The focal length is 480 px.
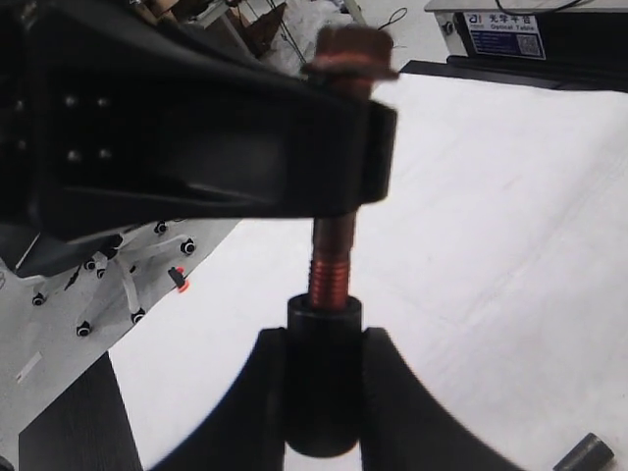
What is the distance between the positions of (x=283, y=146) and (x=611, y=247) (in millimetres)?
373

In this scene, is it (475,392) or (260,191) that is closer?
(260,191)

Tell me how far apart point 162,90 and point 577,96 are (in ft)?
1.710

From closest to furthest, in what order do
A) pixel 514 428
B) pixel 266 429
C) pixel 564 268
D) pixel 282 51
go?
pixel 266 429 → pixel 514 428 → pixel 564 268 → pixel 282 51

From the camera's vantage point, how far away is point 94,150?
0.108 meters

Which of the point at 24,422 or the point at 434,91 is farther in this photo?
the point at 24,422

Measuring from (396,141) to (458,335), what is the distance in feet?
0.978

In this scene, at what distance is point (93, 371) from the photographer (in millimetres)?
647

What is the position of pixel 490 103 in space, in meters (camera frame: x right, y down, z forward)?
(0.203, -0.133, 0.580)

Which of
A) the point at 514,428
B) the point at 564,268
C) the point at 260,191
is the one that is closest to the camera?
the point at 260,191

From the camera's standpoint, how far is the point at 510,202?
18.42 inches

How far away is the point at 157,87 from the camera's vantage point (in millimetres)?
102

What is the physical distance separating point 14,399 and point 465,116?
228.2 cm

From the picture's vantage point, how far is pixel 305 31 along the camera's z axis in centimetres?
244.0

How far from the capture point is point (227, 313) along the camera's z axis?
579 millimetres

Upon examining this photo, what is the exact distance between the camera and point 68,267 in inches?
71.70

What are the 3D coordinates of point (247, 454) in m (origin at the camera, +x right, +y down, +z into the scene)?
(-0.010, 0.034, 0.070)

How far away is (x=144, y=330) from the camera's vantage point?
0.647 metres

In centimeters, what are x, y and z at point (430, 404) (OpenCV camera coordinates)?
(1.9, 3.3, 8.5)

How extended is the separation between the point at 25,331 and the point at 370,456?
9.240 feet

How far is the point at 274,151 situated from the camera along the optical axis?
4.02 inches

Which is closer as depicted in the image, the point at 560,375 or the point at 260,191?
the point at 260,191

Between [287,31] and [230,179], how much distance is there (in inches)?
102.05
